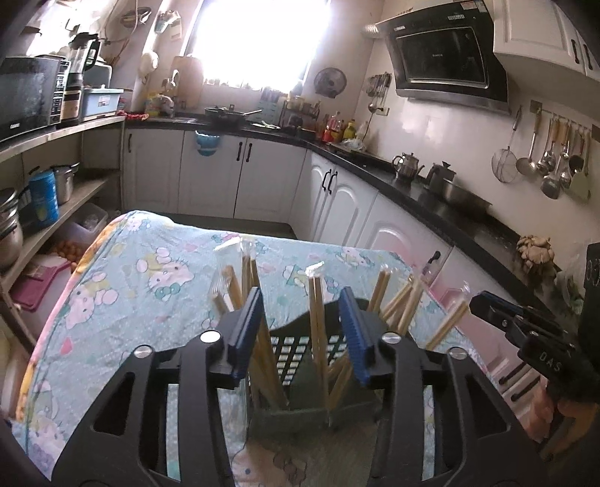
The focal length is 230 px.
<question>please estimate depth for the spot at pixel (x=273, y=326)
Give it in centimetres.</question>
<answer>Approx. 33.5 centimetres</answer>
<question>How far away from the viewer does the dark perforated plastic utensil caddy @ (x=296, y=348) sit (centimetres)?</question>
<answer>Approx. 20.5 centimetres</answer>
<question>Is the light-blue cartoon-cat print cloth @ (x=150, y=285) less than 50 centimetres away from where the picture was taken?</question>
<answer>Yes</answer>
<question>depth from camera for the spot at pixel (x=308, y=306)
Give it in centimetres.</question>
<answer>Approx. 39.5 centimetres</answer>
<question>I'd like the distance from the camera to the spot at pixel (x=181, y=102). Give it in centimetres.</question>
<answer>Approx. 146.8 centimetres</answer>
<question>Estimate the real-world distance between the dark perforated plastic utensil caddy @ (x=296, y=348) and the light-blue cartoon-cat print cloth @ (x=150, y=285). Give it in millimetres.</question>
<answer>Approx. 278 millimetres</answer>
